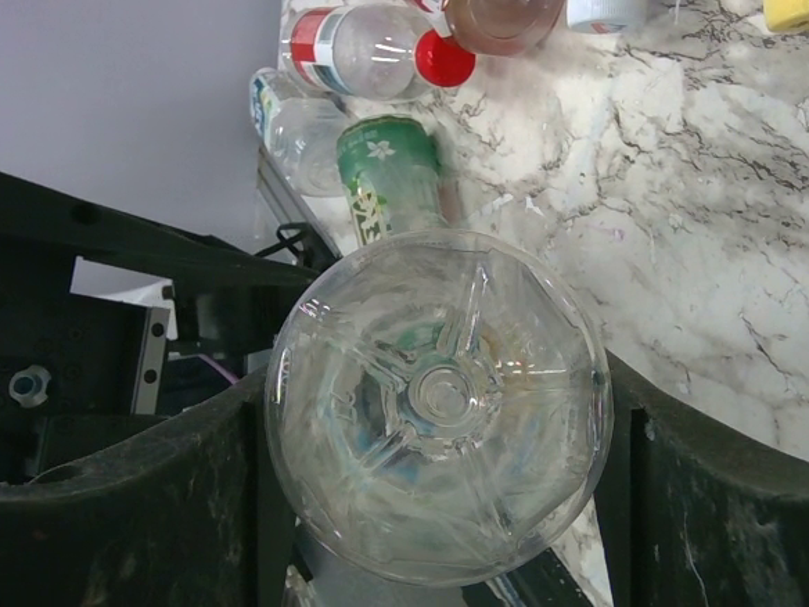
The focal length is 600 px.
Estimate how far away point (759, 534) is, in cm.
5.5
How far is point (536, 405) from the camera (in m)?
0.10
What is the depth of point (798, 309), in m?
0.22
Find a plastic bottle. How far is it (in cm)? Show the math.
Pixel: (360, 51)
Edges: (378, 4), (378, 100)
Apparent span = 100 - 4 = 96 px
Physical span: about 6.0 cm
Depth = focal length * physical span / apparent span = 600 * 6.0 / 96 = 37.5 cm
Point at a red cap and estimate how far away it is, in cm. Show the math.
Pixel: (446, 63)
Edges: (417, 45), (468, 79)
Apparent span = sqrt((468 - 417)^2 + (79 - 45)^2) = 61 px
Physical span: about 3.3 cm
Depth = focal length * physical span / apparent span = 600 * 3.3 / 61 = 32.5 cm
